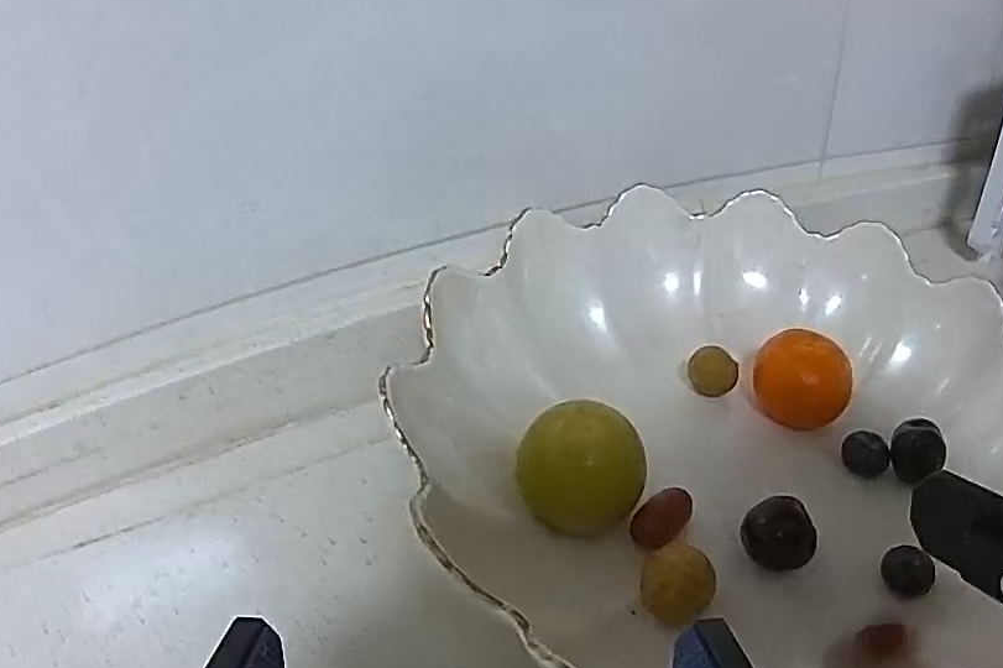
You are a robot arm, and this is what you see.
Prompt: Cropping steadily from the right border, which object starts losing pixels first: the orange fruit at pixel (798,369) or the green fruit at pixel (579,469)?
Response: the orange fruit

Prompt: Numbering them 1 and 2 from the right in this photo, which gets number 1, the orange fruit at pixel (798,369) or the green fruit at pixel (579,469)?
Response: the orange fruit

